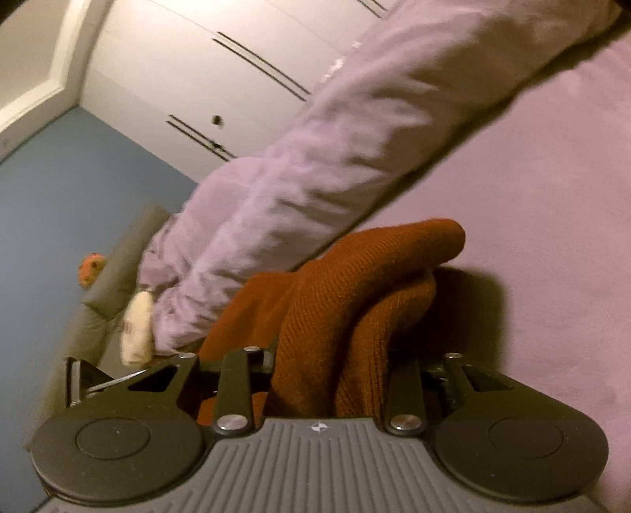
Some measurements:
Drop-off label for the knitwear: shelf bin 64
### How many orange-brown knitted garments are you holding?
one

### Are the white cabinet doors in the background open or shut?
shut

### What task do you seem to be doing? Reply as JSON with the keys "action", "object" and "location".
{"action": "picking up or placing", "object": "ribbed knit fabric item", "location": "bed"}

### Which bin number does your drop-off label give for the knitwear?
bin 64

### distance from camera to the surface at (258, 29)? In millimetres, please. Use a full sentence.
The surface at (258, 29) sits 1442 millimeters from the camera.

